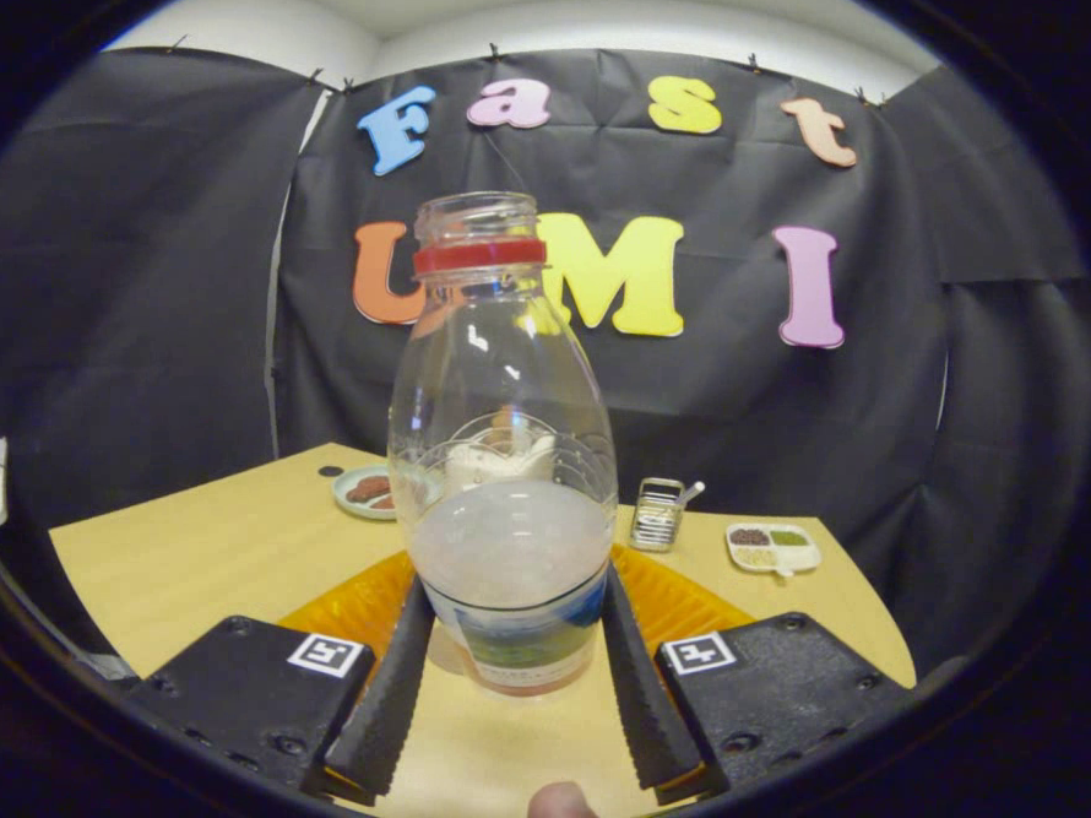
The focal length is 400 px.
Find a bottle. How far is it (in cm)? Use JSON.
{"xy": [499, 429], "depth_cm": 8.7}
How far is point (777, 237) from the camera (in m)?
0.640
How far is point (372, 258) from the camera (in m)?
0.983
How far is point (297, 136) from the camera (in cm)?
99.2
